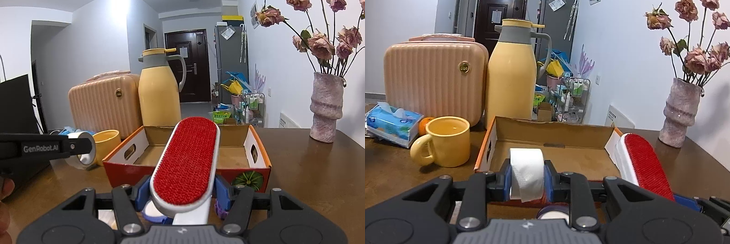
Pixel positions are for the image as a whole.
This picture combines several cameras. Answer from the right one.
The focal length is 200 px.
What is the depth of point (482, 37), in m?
4.390
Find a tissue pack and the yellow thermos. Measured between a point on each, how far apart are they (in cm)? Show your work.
Tissue pack: pixel (392, 124), depth ≈ 38.9 cm
Yellow thermos: pixel (512, 73), depth ≈ 49.7 cm
Offset across the image ≈ 30.6 cm
Depth offset = 49.7 − 38.9 = 10.8 cm
Distance = √(offset across the image² + depth offset²) = √(30.6² + 10.8²) = 32.4 cm
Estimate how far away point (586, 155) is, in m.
0.494
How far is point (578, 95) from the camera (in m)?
2.055
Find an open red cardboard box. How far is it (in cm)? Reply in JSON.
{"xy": [556, 151], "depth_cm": 50.3}
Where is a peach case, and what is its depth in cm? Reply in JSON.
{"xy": [433, 81], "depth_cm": 47.7}
